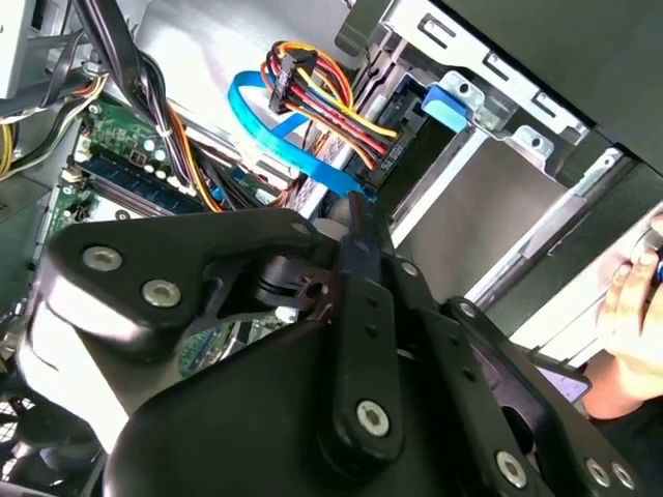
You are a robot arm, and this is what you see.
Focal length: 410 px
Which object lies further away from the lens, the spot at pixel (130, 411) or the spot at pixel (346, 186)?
the spot at pixel (346, 186)
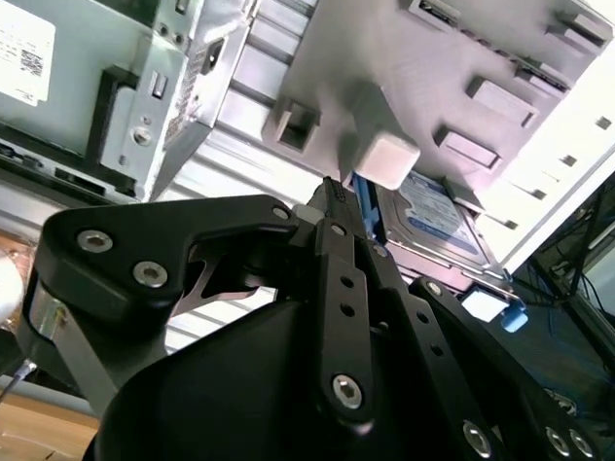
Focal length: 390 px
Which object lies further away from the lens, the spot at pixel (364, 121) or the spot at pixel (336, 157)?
the spot at pixel (336, 157)
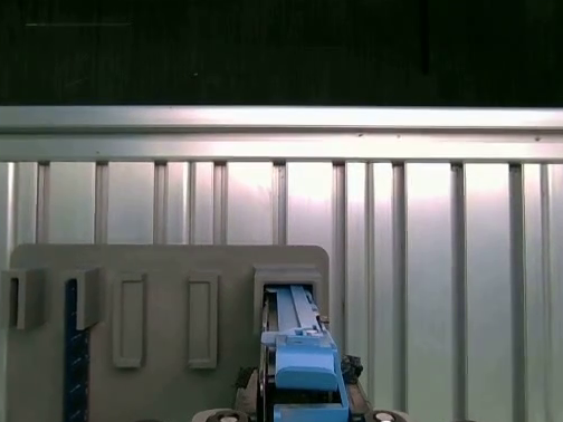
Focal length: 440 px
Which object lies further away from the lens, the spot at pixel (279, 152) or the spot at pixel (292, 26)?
the spot at pixel (292, 26)
